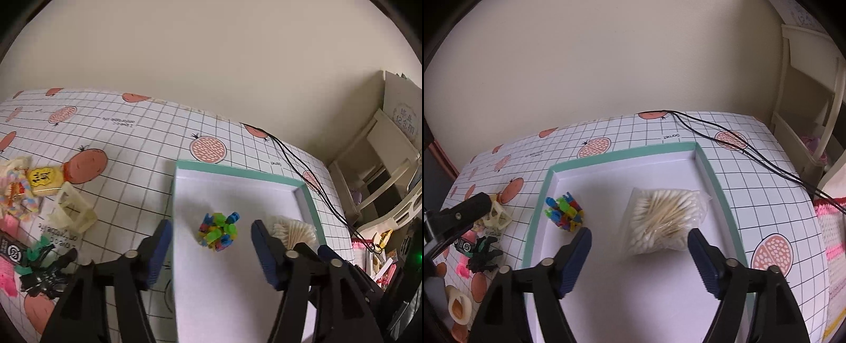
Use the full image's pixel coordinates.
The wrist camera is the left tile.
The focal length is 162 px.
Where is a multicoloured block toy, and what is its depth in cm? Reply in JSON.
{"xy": [219, 232], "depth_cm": 14.3}
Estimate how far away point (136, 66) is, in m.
0.283
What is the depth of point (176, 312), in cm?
10.1
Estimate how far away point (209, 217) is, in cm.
15.1
